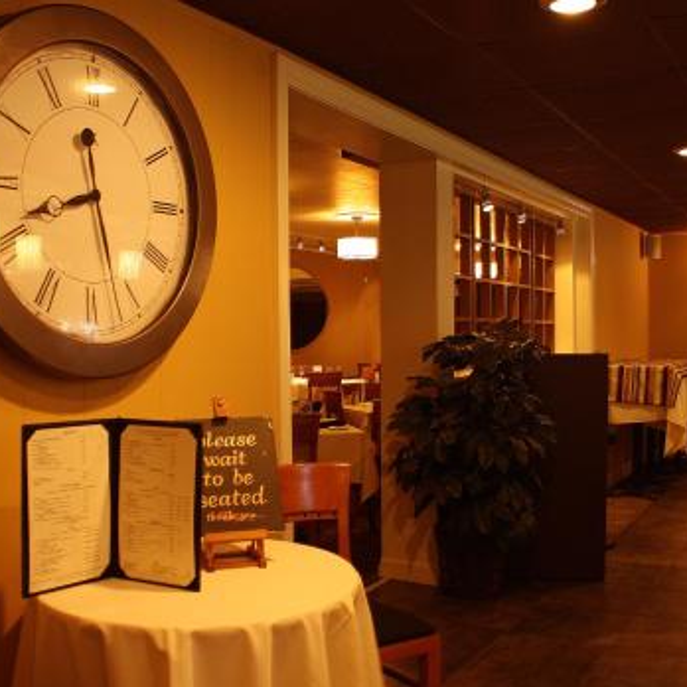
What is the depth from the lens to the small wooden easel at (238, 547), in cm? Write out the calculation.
Opposite edges: (201, 551), (265, 547)
True size parallel to the image plane ≈ 15.0 cm
Size in the image = √((265 - 201)² + (551 - 547)²) = 64 px
Focal length ≈ 880 px
Distance from the camera = focal length · true size / size in the image = 880 · 15.0 / 64 = 206.2 cm
